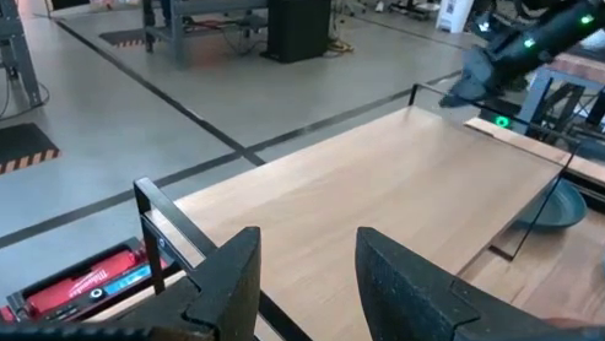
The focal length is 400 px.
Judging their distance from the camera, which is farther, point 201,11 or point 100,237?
point 201,11

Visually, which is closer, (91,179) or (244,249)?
(244,249)

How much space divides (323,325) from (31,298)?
95.8 centimetres

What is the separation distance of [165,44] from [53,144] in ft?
6.97

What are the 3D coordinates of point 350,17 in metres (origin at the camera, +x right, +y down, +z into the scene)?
(0.689, -2.236, 5.896)

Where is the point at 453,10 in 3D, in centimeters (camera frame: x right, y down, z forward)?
(205.0, -218.6, 557.0)

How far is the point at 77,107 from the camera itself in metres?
2.72

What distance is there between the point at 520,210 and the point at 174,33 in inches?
141.27

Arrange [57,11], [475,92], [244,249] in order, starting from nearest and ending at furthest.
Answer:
[244,249], [475,92], [57,11]

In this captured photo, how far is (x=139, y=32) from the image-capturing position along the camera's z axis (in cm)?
435.7

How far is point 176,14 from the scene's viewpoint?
336.5 centimetres

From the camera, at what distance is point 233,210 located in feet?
1.08

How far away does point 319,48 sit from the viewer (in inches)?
164.83

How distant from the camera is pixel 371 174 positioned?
40.0 cm

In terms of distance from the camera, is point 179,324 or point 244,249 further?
point 244,249

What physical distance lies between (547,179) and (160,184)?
1927mm

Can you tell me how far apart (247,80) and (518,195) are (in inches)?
128.85

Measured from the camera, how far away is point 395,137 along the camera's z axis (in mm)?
476

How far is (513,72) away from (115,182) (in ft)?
6.47

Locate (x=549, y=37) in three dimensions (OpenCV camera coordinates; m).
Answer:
(0.307, -0.166, 0.515)

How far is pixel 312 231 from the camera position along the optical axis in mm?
317

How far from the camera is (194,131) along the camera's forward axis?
2613mm

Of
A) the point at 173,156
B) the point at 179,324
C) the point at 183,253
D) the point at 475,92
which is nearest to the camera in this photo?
the point at 179,324
